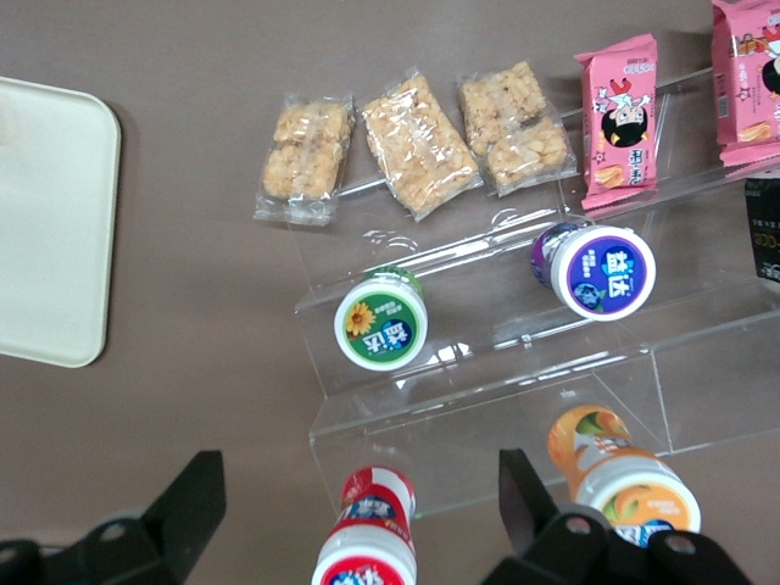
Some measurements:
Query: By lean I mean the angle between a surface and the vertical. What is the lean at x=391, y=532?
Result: 3°
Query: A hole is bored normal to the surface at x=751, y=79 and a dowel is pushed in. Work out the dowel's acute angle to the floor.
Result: 88°
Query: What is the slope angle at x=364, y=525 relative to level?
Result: 86°
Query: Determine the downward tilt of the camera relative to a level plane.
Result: 79°
